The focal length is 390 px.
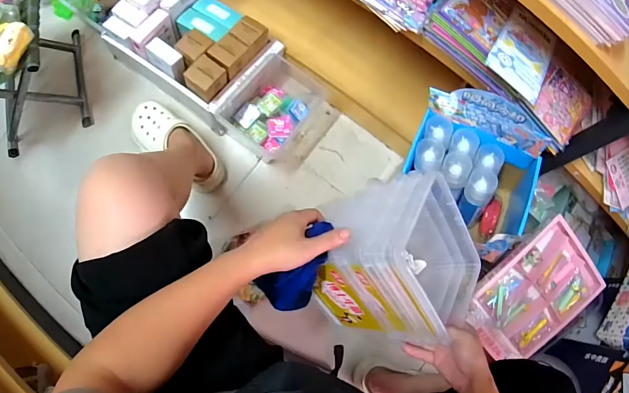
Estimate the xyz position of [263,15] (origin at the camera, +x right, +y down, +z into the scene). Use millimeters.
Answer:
(-122, -440, 876)

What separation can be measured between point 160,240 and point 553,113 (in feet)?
2.021

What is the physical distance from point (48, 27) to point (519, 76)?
1.240m

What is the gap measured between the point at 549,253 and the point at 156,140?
2.848 feet

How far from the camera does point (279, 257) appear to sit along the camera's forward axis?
1.364 ft

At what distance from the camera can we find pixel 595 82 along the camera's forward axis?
2.104 feet

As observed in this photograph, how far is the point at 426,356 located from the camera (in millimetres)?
515

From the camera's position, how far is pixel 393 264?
16.21 inches

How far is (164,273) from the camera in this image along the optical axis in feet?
1.261

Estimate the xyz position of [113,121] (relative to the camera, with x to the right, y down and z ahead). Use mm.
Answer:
(-496, -184, 864)

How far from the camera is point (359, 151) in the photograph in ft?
3.093

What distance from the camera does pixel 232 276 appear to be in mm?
391

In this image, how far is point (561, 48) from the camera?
0.609 meters

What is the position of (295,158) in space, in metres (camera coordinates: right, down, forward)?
(-0.045, -0.089, 0.911)

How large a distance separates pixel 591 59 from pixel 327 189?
25.27 inches

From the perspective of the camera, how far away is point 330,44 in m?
0.885

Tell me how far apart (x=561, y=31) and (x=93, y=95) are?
1008mm

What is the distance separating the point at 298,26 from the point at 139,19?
14.73 inches
